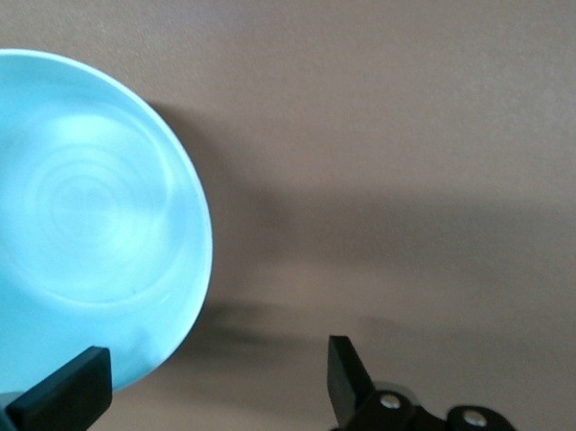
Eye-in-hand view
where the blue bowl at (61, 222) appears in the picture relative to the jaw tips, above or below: above
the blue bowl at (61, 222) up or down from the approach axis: up
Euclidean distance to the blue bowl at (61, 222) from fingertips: 3.4 inches
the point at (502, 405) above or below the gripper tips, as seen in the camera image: below
